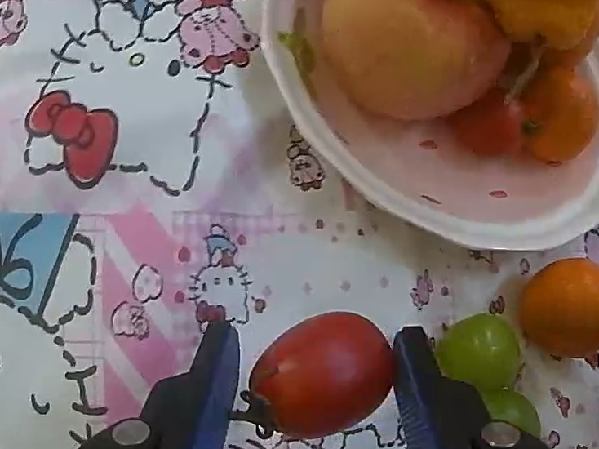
> gripper aperture needed for the red oval tomato seen at (326, 374) (cm)? Tell me briefly.
Maybe 3.3 cm.
> Do you think the red oval tomato seen at (326, 374) or the pink plate seen at (503, 205) is closer to the camera? Tell me briefly.
I'd say the red oval tomato.
